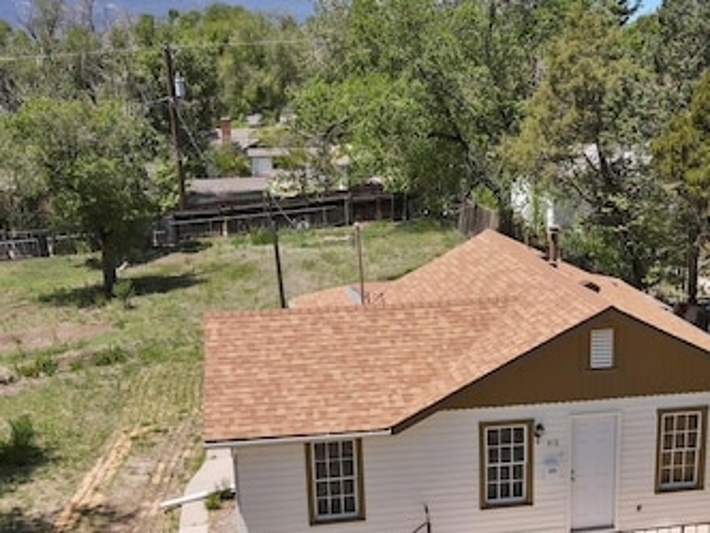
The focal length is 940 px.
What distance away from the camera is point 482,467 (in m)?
14.5

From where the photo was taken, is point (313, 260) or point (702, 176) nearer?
point (702, 176)

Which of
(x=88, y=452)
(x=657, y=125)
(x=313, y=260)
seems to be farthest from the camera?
(x=313, y=260)

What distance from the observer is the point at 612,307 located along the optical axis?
1418 centimetres

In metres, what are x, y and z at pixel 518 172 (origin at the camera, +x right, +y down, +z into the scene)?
(5.09, -2.93, 29.11)

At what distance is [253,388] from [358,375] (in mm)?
1620

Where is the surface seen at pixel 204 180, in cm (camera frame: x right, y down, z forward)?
(-913, -519, 6016)

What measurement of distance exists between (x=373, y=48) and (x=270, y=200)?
10.8 metres

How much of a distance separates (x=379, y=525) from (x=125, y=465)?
825 cm

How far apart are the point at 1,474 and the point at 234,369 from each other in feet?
26.9

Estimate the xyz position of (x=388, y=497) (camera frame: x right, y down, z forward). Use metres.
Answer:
(0.51, 3.57, 14.38)

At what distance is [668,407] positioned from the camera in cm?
1454

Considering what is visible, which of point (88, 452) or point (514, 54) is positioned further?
point (514, 54)

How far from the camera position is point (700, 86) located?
24.1m

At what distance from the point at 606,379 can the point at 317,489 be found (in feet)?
15.7

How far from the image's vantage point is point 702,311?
85.7 ft

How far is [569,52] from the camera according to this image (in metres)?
25.6

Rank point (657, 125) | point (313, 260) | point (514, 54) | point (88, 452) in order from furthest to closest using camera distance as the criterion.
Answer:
point (313, 260)
point (514, 54)
point (657, 125)
point (88, 452)

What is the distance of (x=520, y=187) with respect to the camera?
1218 inches

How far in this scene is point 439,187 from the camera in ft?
123

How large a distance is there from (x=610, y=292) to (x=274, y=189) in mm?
32559

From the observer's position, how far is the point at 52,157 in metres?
34.4

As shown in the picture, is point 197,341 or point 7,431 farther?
point 197,341
